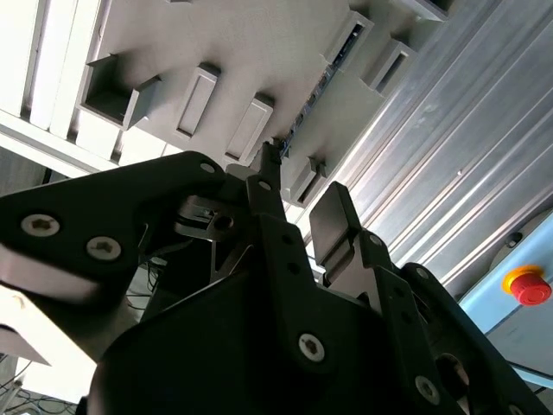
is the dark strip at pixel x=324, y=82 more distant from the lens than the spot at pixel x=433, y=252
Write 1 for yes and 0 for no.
0
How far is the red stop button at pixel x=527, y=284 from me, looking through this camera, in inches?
11.7
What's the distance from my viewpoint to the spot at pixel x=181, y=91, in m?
0.269
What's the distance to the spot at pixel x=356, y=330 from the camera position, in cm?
8.2
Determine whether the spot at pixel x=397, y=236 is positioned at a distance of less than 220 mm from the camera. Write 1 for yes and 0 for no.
0
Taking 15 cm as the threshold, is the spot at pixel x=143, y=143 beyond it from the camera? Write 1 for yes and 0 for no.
1
